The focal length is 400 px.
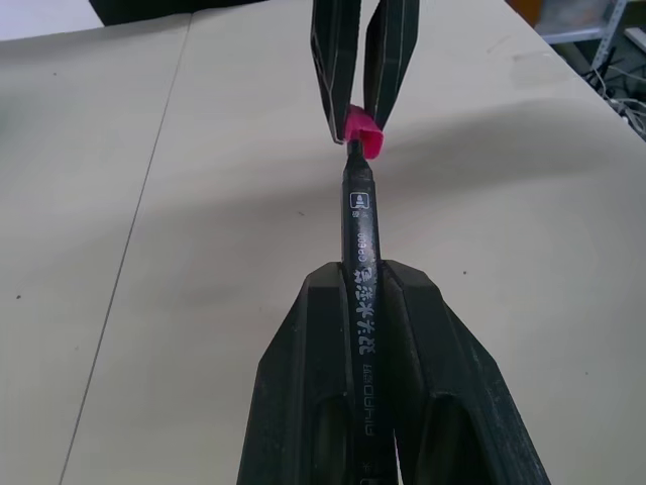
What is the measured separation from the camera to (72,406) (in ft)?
0.707

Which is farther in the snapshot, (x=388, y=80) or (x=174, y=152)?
(x=174, y=152)

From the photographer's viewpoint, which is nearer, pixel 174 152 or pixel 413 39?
pixel 413 39

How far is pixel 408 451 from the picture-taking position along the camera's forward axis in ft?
0.211

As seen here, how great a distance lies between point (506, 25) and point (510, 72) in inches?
4.01

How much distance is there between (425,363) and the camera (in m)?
0.061

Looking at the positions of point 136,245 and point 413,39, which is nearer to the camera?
point 413,39

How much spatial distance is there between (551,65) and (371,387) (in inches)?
16.37

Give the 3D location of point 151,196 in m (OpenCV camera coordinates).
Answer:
(-0.138, -0.038, 0.316)

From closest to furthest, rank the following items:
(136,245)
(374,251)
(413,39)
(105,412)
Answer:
(374,251)
(413,39)
(105,412)
(136,245)

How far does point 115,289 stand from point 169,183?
101 mm

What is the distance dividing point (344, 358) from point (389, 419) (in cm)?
2.0

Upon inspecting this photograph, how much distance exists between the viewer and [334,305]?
71 mm

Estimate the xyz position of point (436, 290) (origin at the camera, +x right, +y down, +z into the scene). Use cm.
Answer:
(2.1, 0.9, 7.5)

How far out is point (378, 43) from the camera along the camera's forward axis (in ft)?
0.452

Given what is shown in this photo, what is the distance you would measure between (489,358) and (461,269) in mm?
185

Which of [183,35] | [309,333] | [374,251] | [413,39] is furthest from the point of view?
[183,35]

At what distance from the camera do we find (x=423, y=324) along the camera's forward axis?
67 mm

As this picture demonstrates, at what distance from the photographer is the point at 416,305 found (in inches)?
2.78

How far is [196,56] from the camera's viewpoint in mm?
468

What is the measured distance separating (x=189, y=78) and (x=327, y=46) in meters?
0.353

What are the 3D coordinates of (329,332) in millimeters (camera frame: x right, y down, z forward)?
(1, 15, 66)

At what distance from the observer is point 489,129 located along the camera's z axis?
0.320 meters
